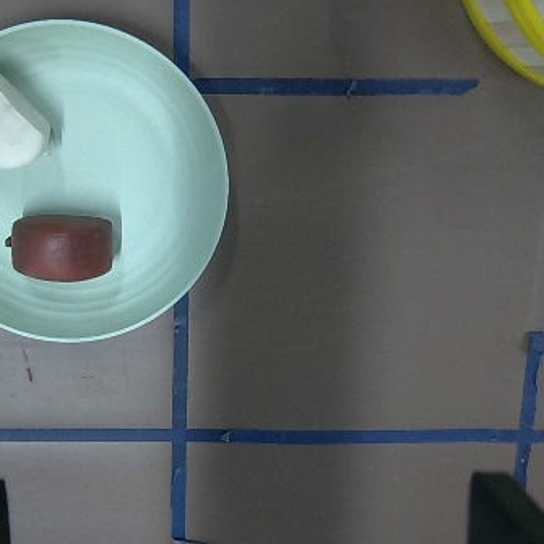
Q: Hey, how wide's the brown bun at (x=62, y=249)? Use cm.
A: 4.1 centimetres
Q: real length of the brown bun at (x=62, y=249)? Use cm.
A: 6.2 centimetres
Q: What's the camera depth reading for the white bun at (x=0, y=117)? Use cm.
A: 45.4 centimetres
